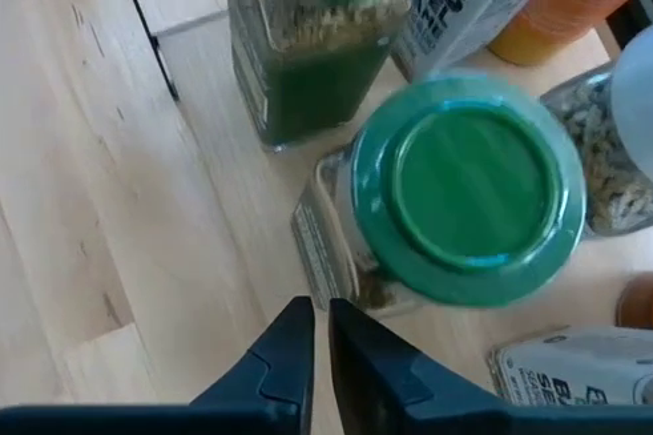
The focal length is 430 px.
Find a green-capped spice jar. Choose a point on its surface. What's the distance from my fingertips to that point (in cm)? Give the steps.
Where the fingertips would meet: at (323, 314), depth ≈ 10.9 cm
Green-capped spice jar: at (438, 218), depth ≈ 7.5 cm
Forward = object depth - fingertip depth = 7.5 - 10.9 = -3.4 cm
Right of the fingertips ≈ 1.6 cm
Down from the fingertips ≈ -2.2 cm
Distance = √(forward² + right² + down²) = √((-3.4)² + 1.6² + (-2.2)²) = 4.4 cm
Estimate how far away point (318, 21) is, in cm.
9.9
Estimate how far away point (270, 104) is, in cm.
14.0
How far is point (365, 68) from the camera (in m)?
0.131
